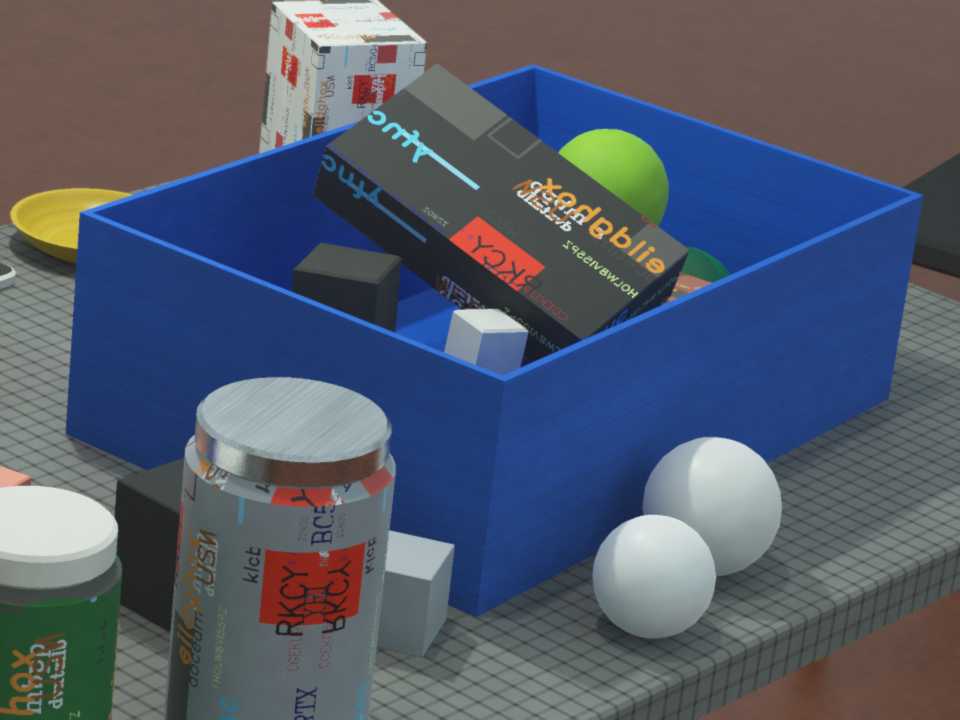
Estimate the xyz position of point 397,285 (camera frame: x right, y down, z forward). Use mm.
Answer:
(-41, -37, 1651)

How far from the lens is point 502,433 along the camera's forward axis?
151.4 centimetres

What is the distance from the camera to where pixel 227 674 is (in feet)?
4.51

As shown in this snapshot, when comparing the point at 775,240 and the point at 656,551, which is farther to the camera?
the point at 775,240

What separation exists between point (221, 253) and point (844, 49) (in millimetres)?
3485

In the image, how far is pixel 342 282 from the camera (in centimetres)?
161.6

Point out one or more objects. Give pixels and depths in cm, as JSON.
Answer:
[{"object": "ball", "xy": [718, 498], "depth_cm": 157.4}, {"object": "jar", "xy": [280, 554], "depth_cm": 134.9}]

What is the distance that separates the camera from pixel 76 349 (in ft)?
5.45

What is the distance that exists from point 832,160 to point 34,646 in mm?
3412

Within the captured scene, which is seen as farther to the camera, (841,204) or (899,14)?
(899,14)

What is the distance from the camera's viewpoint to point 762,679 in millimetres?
1573

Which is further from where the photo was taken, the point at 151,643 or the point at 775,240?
the point at 775,240

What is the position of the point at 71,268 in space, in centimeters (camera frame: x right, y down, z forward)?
(-23.0, -5.2, 188.3)

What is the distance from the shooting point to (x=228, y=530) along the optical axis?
1.35 metres

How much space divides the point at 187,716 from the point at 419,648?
0.483 ft

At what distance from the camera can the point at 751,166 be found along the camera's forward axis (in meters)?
1.85

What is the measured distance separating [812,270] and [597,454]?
19.0cm

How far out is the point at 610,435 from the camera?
5.238ft
